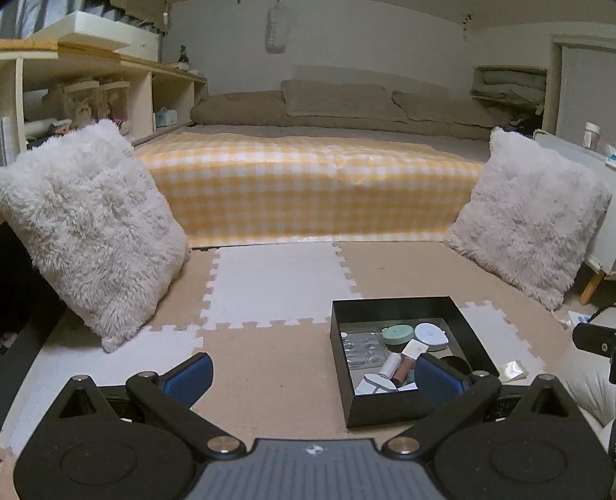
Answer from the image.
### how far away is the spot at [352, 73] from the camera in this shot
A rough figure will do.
The depth of the spot at [352, 73] is 185 centimetres.

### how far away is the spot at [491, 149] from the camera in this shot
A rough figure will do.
The depth of the spot at [491, 149] is 70 centimetres.

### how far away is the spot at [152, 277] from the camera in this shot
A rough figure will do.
The depth of the spot at [152, 277] is 49 centimetres.

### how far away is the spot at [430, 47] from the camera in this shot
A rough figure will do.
The depth of the spot at [430, 47] is 177 centimetres.

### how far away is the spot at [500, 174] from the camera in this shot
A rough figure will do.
The depth of the spot at [500, 174] is 63 centimetres.

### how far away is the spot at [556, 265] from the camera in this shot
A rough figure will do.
The depth of the spot at [556, 265] is 52 centimetres.

